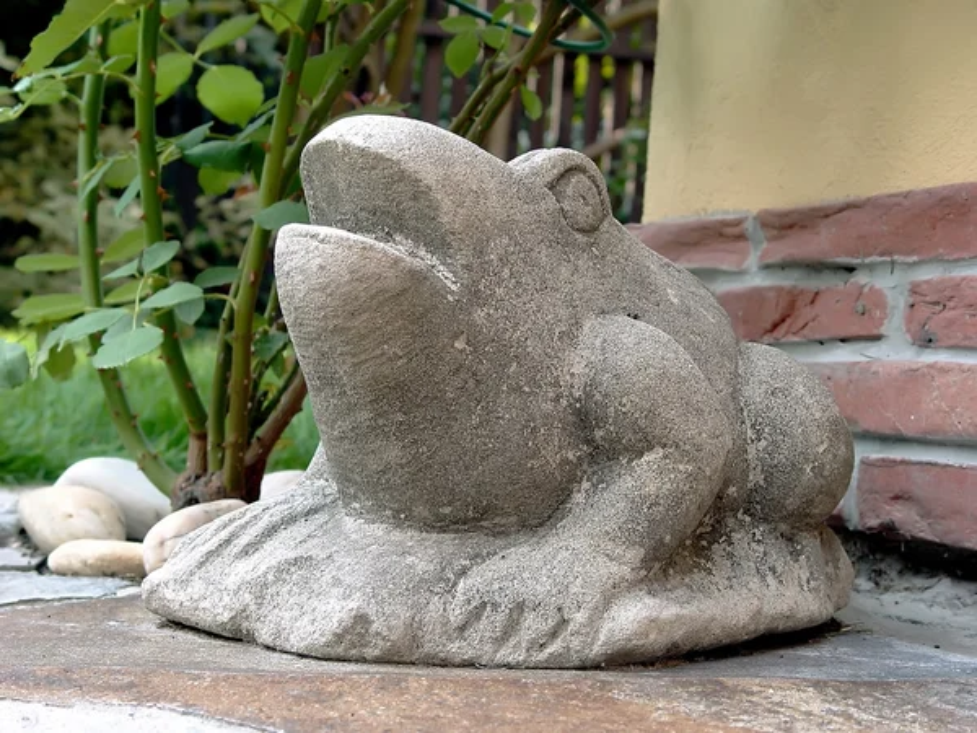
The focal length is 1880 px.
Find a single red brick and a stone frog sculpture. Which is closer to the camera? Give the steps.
Single red brick: at (806, 311), depth: about 123.4 cm
Stone frog sculpture: at (515, 434), depth: about 93.6 cm
Compare the depths: 93.6 < 123.4
Closer: stone frog sculpture
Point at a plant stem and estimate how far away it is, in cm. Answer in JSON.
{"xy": [93, 277], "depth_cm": 129.0}
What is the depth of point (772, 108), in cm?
128.3
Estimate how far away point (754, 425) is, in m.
1.01
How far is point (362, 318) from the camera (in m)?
0.90
